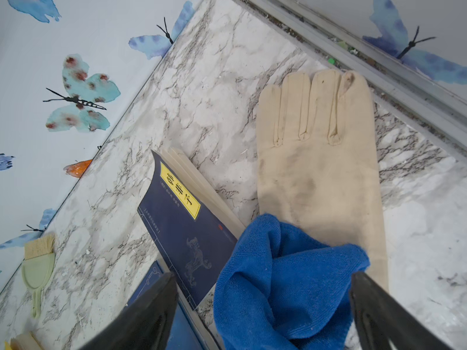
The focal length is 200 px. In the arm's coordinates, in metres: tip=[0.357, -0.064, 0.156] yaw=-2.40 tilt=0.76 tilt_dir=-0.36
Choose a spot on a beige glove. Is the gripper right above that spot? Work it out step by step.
Beige glove: at (315, 170)
Going straight down, the gripper lands at: (302, 250)
Error right in the picture ~ 0.014 m
Error up in the picture ~ 0.079 m
Picture right, in the arm's axes = (cos(yaw), sin(yaw)) = (cos(-2.40), sin(-2.40)) = (-0.737, -0.675)
Picture up, in the arm's axes = (-sin(yaw), cos(yaw)) = (0.675, -0.737)
Move = error right * picture right + error up * picture up = 0.014 * (-0.737, -0.675) + 0.079 * (0.675, -0.737) = (0.043, -0.068) m
Target = tip + move = (0.357, -0.064) + (0.043, -0.068) = (0.400, -0.132) m
Length of the move = sqrt(0.043**2 + (-0.068)**2) = 0.080 m
Lined up (within 0.02 m)? 0.080 >= 0.02, so no
